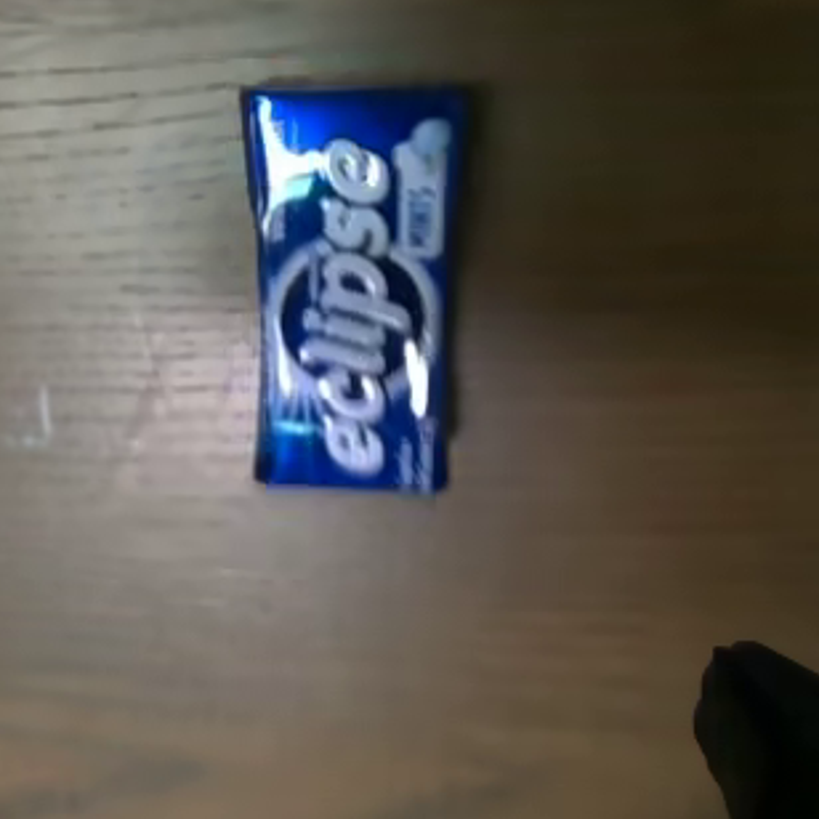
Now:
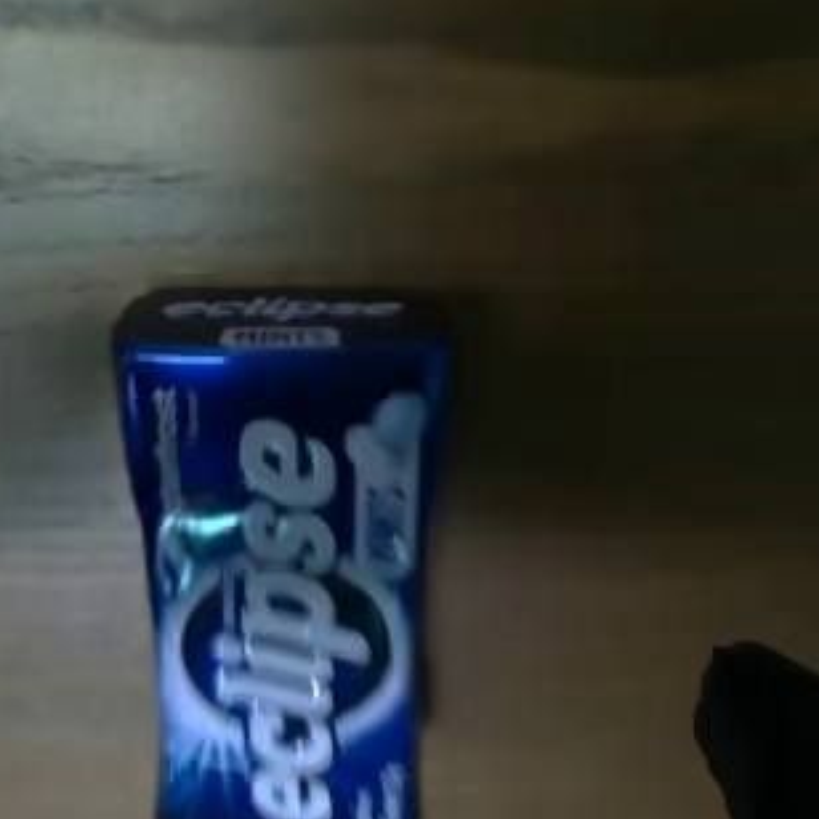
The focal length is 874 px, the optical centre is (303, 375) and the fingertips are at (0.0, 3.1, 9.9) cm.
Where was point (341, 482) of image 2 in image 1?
[391, 185]
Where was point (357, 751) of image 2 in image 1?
[401, 404]
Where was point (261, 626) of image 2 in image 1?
[335, 300]
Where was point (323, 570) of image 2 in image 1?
[378, 254]
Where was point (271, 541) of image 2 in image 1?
[342, 230]
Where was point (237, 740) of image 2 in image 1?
[316, 396]
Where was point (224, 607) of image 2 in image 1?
[310, 284]
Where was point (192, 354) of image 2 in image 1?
[295, 92]
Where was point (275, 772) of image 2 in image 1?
[342, 423]
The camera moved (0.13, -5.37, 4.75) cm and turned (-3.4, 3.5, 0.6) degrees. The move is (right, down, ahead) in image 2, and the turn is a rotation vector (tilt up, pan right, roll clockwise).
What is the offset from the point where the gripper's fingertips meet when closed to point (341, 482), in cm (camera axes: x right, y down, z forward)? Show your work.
Same point in image 1: (391, 185)
Lens distortion: small
Without the rotation = (391, 185) rotated by (3.4, -3.5, -0.6) degrees = (336, 130)
Disparity in y = 130 - 482 = -352 px
Pixels from centre = 130 - 375 = -245 px
Depth = (focal length * move down - pixels from centre * move ahead) / disparity = (874 * (-5.37) - (-245) * 4.75) / (-352) = (-4693.38 - (-1163.75)) / (-352) = -3529.63 / (-352) = 10.0 cm
Right of the camera = (x - centre x) * depth / focal length = (341 - 303) * 10.0 / 874 = 0.4 cm
Down from the camera = (y - centre y) * depth / focal length = (482 - 375) * 10.0 / 874 = 1.2 cm
From the fingertips = (right, down, depth) - fingertips = (0.4, 1.2, 10.0) - (0.0, 3.1, 9.9) = (0.4, -1.9, 0.1) cm
Between the fingers? maybe
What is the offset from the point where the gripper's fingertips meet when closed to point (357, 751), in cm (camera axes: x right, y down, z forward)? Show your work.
Same point in image 1: (401, 404)
Lens distortion: small
Without the rotation = (401, 404) rotated by (3.4, -3.5, -0.6) degrees = (347, 351)
Disparity in y = 351 - 751 = -400 px
Pixels from centre = 351 - 375 = -24 px
Depth = (focal length * move down - pixels from centre * move ahead) / disparity = (874 * (-5.37) - (-24) * 4.75) / (-400) = (-4693.38 - (-114)) / (-400) = -4579.38 / (-400) = 11.4 cm
Right of the camera = (x - centre x) * depth / focal length = (357 - 303) * 11.4 / 874 = 0.7 cm
Down from the camera = (y - centre y) * depth / focal length = (751 - 375) * 11.4 / 874 = 4.9 cm
From the fingertips = (right, down, depth) - fingertips = (0.7, 4.9, 11.4) - (0.0, 3.1, 9.9) = (0.7, 1.8, 1.5) cm
Between the fingers? no
